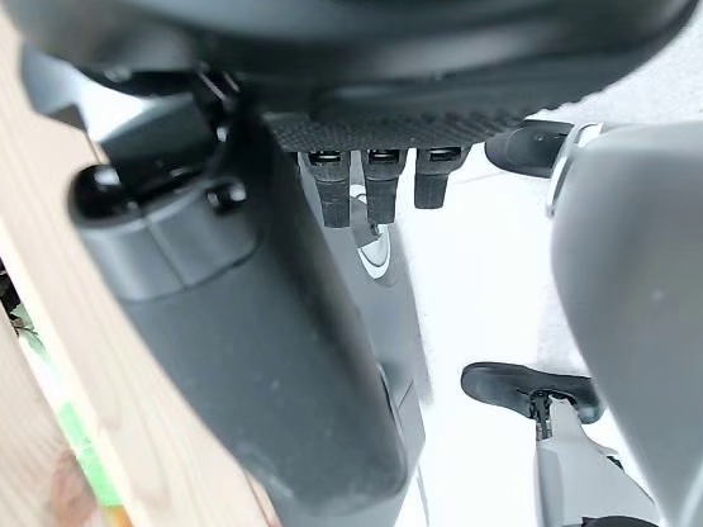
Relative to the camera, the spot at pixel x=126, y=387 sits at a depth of 21.2 cm.
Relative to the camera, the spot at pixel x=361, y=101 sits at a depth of 6.3 cm.
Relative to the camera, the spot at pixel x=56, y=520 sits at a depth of 17.2 cm.
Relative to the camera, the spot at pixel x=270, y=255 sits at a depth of 6.2 cm.
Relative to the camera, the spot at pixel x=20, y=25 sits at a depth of 4.8 cm.
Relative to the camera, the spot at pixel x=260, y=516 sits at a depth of 26.2 cm.
